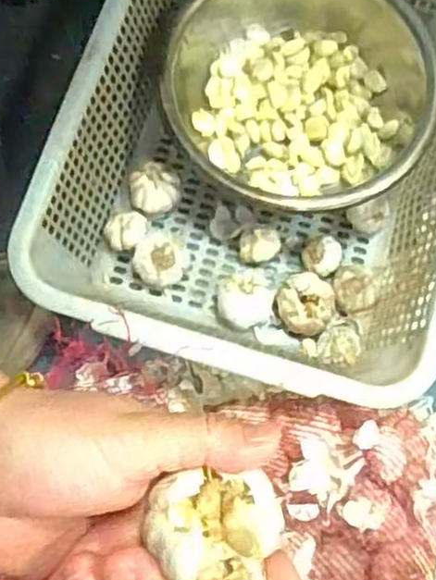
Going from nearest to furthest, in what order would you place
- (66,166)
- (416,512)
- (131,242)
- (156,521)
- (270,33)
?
(156,521) < (416,512) < (66,166) < (131,242) < (270,33)

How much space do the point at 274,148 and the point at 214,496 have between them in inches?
21.60

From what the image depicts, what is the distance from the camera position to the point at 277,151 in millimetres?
757

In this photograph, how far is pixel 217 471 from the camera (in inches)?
10.09

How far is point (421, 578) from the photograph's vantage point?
548 mm

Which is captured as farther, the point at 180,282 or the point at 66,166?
the point at 180,282

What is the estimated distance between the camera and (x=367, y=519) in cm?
56.7

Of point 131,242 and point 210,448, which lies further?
point 131,242

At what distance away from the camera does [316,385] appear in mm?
584

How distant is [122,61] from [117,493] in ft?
1.722

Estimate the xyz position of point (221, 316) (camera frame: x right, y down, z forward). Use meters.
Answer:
(0.004, 0.026, 0.695)

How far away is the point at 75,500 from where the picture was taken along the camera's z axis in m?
0.253

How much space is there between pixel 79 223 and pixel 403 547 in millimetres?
401

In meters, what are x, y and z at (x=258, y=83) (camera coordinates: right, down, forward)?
(0.045, -0.226, 0.775)

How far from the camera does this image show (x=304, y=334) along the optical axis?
2.321 ft

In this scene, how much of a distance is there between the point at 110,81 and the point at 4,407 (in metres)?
0.479

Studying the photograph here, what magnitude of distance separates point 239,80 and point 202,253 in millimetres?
198

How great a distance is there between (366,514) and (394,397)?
0.095m

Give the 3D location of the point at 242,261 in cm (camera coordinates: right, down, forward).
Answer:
(2.5, -2.9, 72.4)

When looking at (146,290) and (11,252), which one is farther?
(146,290)

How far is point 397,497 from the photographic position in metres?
0.589

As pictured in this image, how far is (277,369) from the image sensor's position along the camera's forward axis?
0.589m

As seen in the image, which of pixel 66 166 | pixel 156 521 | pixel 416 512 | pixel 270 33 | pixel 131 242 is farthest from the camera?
pixel 270 33
